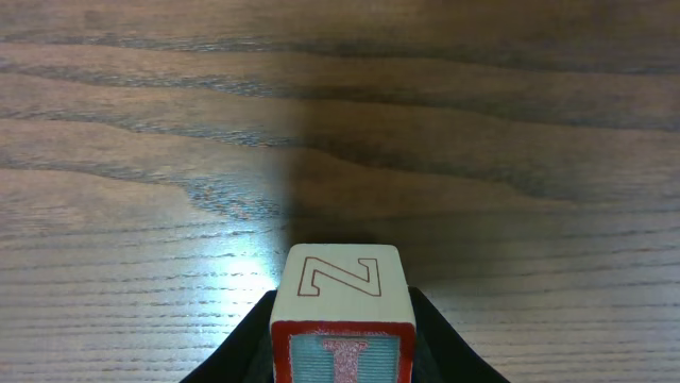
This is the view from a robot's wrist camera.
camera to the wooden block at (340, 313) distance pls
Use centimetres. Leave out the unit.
7.2

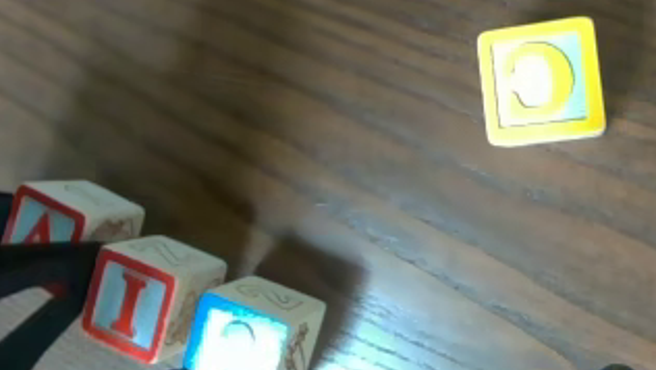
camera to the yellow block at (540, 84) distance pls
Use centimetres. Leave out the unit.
16.7

